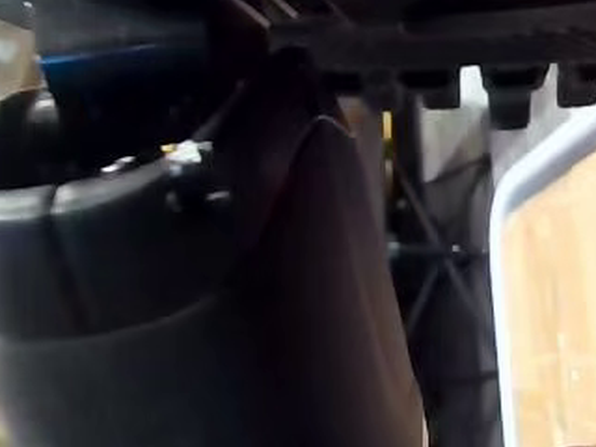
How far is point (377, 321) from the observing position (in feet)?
0.238

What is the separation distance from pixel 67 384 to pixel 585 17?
68mm

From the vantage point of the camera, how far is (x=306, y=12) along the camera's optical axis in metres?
0.066

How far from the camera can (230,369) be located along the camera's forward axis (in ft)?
0.187

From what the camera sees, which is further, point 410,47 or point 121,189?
point 410,47

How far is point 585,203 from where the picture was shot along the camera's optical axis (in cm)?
26.2

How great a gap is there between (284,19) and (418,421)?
6.2 cm

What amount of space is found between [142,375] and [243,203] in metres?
0.017

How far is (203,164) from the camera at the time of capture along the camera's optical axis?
0.051 m

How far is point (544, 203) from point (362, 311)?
26.8 cm

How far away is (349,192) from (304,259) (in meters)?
0.013

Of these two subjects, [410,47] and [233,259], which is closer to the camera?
[233,259]

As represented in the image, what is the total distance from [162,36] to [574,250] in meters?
0.267

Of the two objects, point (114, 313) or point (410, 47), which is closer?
point (114, 313)

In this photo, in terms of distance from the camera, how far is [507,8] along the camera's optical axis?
0.204 feet

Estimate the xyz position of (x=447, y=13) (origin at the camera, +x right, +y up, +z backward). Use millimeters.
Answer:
(18, 25, -65)

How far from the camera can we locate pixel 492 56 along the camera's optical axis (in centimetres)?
7.7

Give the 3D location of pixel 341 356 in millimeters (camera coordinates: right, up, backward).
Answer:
(5, -15, -66)

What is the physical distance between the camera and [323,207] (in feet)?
0.210

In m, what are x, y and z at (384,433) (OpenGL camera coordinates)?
(0.011, -0.026, -0.073)

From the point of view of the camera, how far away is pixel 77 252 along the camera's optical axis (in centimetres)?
5.2
